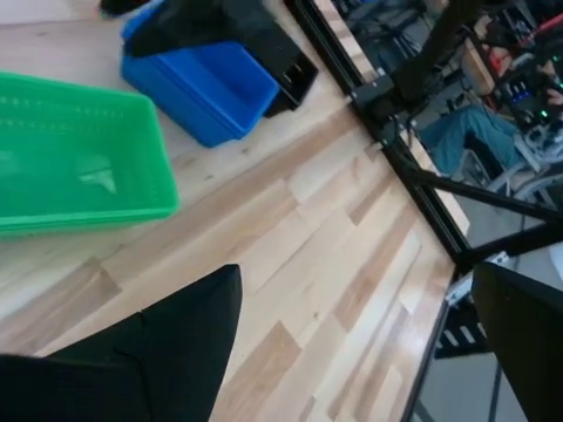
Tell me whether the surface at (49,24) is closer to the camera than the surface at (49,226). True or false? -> false
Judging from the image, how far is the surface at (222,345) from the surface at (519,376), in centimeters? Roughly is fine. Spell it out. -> seven centimetres
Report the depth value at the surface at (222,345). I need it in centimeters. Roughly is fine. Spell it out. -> nine centimetres
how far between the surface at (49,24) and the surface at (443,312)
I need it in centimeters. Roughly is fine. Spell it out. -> seventy-two centimetres
